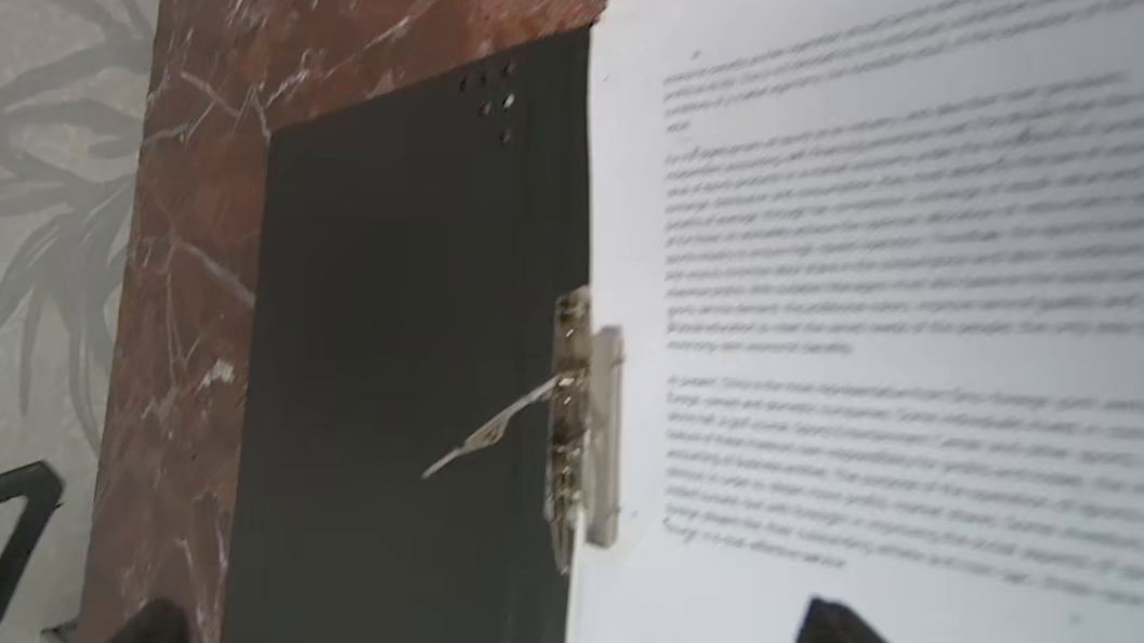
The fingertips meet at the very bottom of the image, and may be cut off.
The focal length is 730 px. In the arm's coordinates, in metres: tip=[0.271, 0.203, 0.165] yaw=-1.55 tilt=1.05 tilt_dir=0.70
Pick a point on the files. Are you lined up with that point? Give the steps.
Files: pixel (988, 238)
Where the gripper would land if lowered vertically: (897, 530)
Error right in the image ≈ 0.032 m
Error up in the image ≈ 0.068 m
Image right, in the arm's axes = (cos(yaw), sin(yaw)) = (cos(-1.55), sin(-1.55)) = (0.021, -1.000)
Image up, in the arm's axes = (-sin(yaw), cos(yaw)) = (1.000, 0.021)
Move = error right * image right + error up * image up = 0.032 * (0.021, -1.000) + 0.068 * (1.000, 0.021) = (0.069, -0.031) m
Goal = tip + move = (0.271, 0.203) + (0.069, -0.031) = (0.340, 0.172) m
Length of the move = sqrt(0.069^2 + (-0.031)^2) = 0.076 m
Lined up (within 0.02 m)? 0.076 >= 0.02, so no
